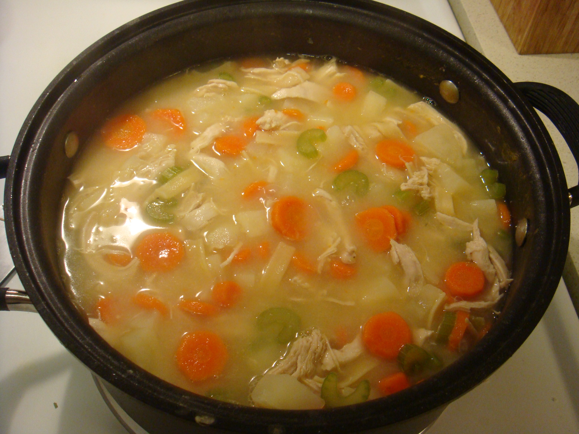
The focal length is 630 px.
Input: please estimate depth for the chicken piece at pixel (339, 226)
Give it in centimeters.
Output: 40.4 cm
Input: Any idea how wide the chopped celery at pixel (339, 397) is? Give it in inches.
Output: 0.7 in
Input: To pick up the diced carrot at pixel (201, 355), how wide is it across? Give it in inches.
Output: 1.1 in
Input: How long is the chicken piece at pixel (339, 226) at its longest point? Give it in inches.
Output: 2.0 in
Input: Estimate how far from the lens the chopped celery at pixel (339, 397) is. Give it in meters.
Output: 0.334 m
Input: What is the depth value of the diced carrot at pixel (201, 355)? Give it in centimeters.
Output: 35.0 cm
